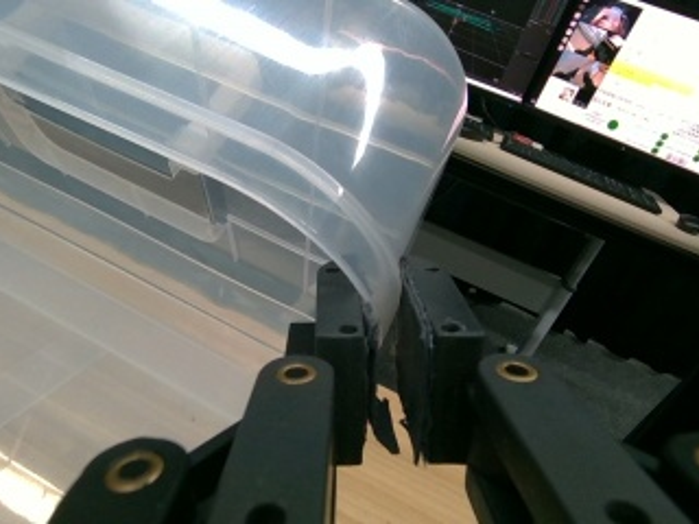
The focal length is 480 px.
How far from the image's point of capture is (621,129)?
4.440ft

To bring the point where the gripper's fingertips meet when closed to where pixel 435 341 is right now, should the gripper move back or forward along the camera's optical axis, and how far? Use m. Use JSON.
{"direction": "back", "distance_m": 0.037}

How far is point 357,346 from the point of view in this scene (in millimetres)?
77

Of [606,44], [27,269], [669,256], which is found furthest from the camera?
[606,44]

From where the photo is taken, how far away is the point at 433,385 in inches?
3.04

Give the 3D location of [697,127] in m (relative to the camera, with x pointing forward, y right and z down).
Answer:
(1.296, 0.942, -0.364)

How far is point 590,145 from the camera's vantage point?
146.4cm

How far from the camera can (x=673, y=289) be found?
6.211ft

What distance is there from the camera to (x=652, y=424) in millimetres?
1116

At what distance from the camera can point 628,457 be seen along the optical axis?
0.177ft

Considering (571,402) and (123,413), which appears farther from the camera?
(123,413)

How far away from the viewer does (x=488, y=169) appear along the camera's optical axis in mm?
999

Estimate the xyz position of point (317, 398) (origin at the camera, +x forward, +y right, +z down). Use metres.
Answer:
(0.064, -0.004, 0.018)

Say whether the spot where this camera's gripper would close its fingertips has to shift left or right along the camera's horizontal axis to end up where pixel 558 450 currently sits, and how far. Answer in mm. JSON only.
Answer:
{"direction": "right", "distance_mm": 18}

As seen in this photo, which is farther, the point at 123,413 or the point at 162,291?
the point at 162,291

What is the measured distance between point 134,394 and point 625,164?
5.309 feet

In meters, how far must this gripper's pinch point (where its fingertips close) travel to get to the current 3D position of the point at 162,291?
0.161

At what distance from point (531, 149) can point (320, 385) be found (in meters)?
1.407

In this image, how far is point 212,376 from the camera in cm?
22.5

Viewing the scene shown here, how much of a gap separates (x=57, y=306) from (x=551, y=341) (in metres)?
2.052

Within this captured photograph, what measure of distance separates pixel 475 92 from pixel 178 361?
4.713 feet

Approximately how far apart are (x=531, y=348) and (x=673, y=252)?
2.507 ft

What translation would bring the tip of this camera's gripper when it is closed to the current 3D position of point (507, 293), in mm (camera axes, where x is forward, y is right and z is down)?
(1533, 538, 101)

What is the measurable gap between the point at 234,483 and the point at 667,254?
1.123 meters

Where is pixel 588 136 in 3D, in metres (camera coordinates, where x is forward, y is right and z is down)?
(1.408, 0.704, -0.370)

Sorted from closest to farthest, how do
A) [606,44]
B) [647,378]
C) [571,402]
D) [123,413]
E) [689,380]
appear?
[571,402]
[123,413]
[689,380]
[606,44]
[647,378]
